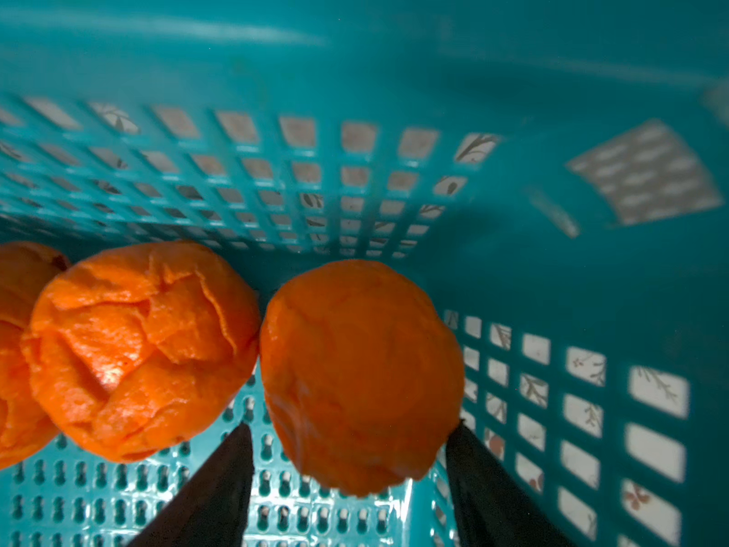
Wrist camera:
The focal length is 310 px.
How far does the TCP still need to travel forward to reach the level of the orange @ column 141, row 337? Answer in a sentence.
Answer:
The axial distance from the jaws to the orange @ column 141, row 337 is 0.4 inches.
Please give the horizontal and the vertical move that line up the jaws with the orange @ column 141, row 337. Answer in a sentence.
Answer:
For a straight-on approach to the orange @ column 141, row 337, shift the end effector 2.5 inches to the left and 1.2 inches up.
